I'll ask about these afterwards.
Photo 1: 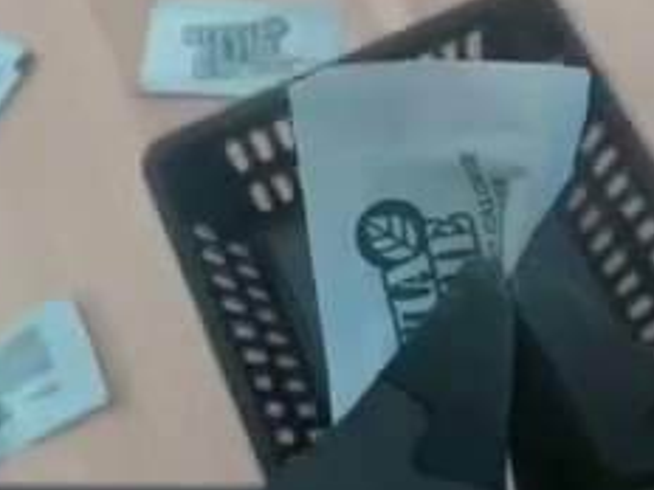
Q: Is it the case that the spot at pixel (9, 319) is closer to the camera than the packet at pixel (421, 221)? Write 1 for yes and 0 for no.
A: 0
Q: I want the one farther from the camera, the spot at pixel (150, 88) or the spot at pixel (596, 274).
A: spot at pixel (150, 88)
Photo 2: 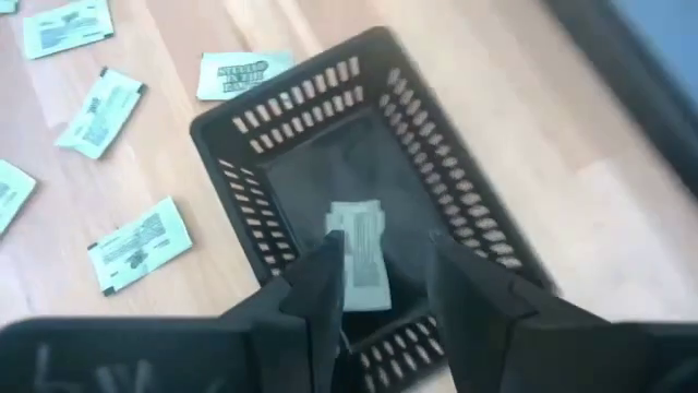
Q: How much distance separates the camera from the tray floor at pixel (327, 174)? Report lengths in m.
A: 0.218
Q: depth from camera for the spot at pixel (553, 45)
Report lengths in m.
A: 0.230
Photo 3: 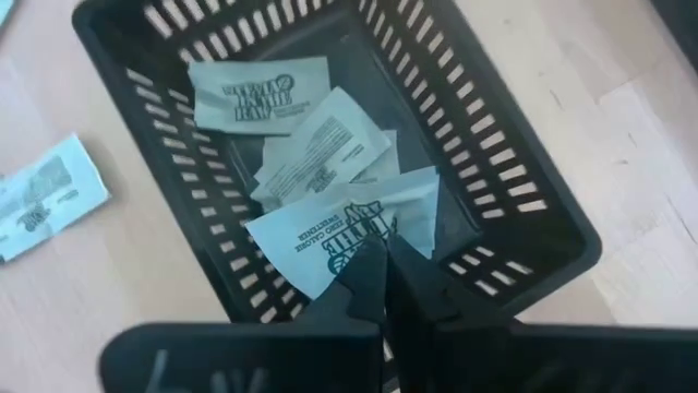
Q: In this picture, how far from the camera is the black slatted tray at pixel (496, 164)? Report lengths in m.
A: 0.132
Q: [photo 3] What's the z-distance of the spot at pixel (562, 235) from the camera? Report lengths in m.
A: 0.118
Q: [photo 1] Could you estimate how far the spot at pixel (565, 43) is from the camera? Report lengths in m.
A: 0.227
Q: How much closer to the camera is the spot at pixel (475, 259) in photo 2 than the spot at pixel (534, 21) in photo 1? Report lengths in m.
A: 0.146
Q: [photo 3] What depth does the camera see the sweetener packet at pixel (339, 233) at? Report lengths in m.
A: 0.147
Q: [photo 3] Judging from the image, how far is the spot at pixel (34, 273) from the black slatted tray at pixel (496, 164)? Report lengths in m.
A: 0.205
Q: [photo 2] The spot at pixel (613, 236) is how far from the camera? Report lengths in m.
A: 0.205
